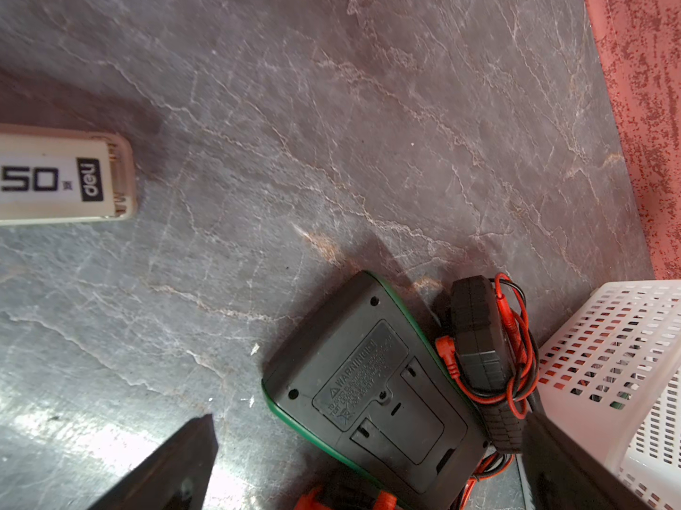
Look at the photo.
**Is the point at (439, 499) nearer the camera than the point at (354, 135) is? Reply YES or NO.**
NO

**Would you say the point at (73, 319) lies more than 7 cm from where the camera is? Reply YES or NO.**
YES

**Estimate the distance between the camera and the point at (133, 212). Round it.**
14 cm

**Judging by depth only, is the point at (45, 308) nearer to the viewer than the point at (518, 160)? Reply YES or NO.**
YES

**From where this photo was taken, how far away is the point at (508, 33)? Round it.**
22 cm

